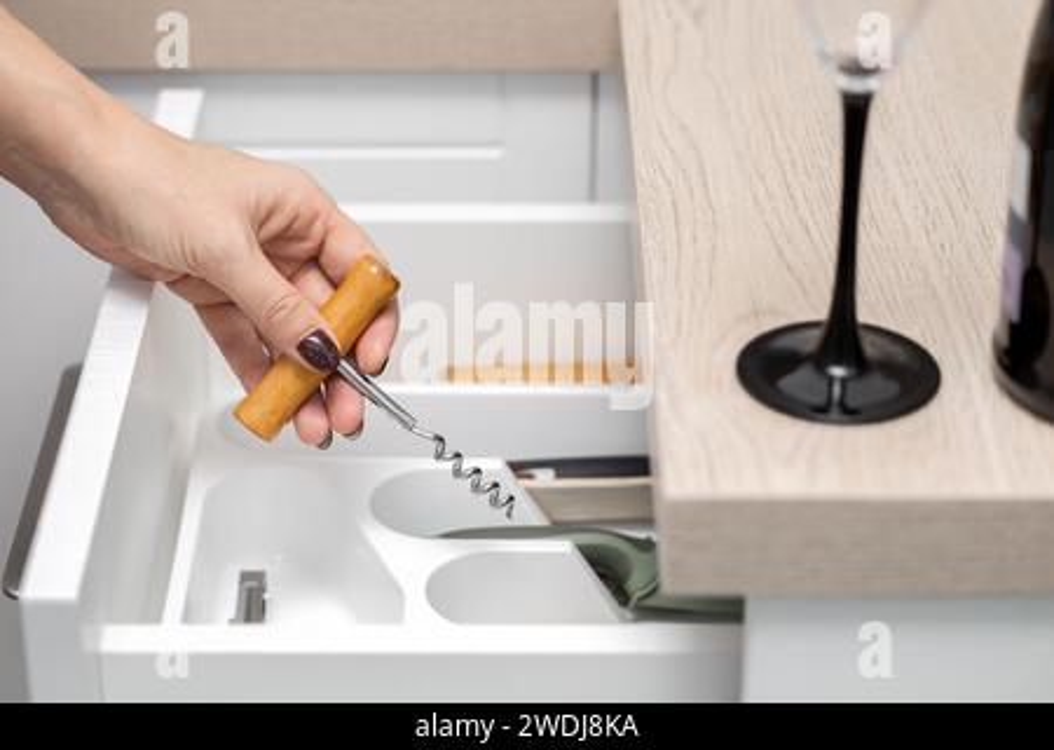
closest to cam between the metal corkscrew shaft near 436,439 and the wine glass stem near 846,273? The metal corkscrew shaft near 436,439 and the wine glass stem near 846,273 differ in depth, and the closer of them is the wine glass stem.
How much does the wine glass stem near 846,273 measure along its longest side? Physically, the wine glass stem near 846,273 is about 9 centimeters in length.
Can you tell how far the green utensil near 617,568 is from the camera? The scene depth at the green utensil near 617,568 is 115 centimeters.
